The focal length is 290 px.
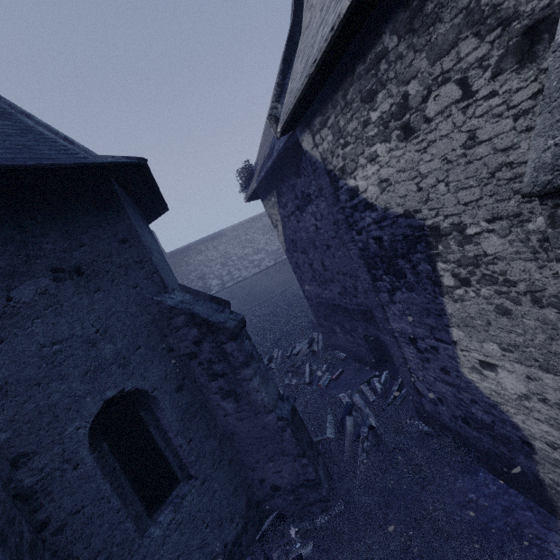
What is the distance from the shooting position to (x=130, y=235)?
16.4ft

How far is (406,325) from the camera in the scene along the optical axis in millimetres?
5188

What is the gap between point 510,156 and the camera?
2530 millimetres

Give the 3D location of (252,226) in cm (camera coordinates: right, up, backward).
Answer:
(-335, 666, -3597)

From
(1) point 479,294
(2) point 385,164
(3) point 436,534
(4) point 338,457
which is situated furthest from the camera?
(4) point 338,457

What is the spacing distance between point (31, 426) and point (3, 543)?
1134 millimetres

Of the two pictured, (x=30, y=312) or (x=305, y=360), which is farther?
(x=305, y=360)

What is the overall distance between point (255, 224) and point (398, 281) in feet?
107

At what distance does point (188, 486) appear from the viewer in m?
4.67

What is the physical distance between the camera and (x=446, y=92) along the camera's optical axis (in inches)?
109

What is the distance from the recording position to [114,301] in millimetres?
4530

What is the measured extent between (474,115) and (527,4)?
761mm

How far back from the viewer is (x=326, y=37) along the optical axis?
3220 mm

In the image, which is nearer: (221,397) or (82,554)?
(82,554)

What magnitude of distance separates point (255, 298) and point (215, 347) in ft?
85.1

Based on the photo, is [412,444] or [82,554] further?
[412,444]

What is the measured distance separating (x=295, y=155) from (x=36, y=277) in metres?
5.95

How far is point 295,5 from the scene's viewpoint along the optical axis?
5.37 m

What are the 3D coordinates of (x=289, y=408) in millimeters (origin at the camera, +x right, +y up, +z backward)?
(169, -2357, -5308)

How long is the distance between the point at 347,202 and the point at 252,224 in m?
32.0

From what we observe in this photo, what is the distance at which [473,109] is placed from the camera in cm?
262

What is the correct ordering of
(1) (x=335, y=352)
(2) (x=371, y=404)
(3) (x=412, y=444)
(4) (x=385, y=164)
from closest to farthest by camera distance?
(4) (x=385, y=164)
(3) (x=412, y=444)
(2) (x=371, y=404)
(1) (x=335, y=352)

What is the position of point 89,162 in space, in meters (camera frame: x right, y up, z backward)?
(-2.72, 1.68, -4.11)
